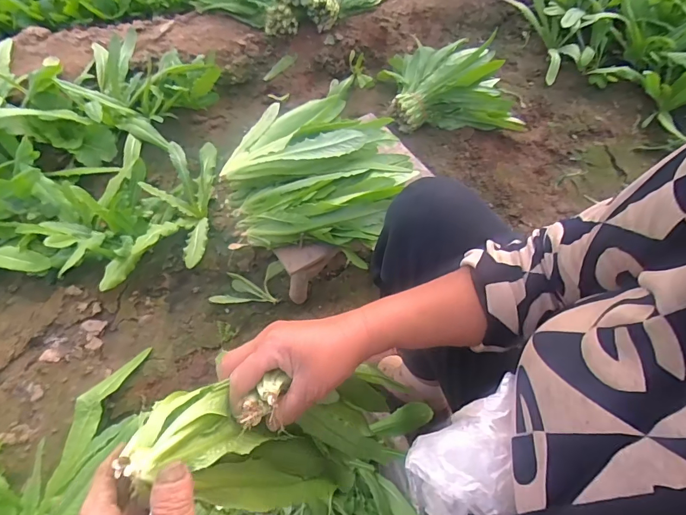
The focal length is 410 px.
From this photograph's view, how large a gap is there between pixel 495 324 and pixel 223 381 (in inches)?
9.50

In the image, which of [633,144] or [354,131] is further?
[633,144]

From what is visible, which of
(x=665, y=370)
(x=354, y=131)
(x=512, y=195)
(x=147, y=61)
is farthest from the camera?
(x=147, y=61)

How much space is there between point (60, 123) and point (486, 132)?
106.7 centimetres

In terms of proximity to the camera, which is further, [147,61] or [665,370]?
[147,61]

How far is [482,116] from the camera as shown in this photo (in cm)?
111.7

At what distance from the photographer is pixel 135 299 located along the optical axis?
87.4 centimetres

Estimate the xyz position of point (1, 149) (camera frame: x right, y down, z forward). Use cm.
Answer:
(-80.7, -25.6, 97.9)

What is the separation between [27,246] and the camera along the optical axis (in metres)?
0.886

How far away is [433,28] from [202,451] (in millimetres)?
1364

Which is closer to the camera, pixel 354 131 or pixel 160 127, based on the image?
pixel 354 131

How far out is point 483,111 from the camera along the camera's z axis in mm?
1117

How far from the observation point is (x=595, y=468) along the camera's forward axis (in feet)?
0.737

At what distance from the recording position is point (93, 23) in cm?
126.8

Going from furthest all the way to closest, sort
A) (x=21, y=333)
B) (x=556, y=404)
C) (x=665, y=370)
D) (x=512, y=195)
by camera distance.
(x=512, y=195), (x=21, y=333), (x=556, y=404), (x=665, y=370)

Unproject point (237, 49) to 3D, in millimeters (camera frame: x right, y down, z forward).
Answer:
(-308, -610, 1216)

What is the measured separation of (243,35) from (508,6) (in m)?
0.820

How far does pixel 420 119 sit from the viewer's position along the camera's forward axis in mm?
1091

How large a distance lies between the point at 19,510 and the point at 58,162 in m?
0.790

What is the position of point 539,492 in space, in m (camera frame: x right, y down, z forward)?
(0.120, 0.143, 0.252)

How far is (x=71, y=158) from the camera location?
1056mm

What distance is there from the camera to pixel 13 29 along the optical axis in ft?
4.192

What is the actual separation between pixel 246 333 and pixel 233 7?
3.326ft
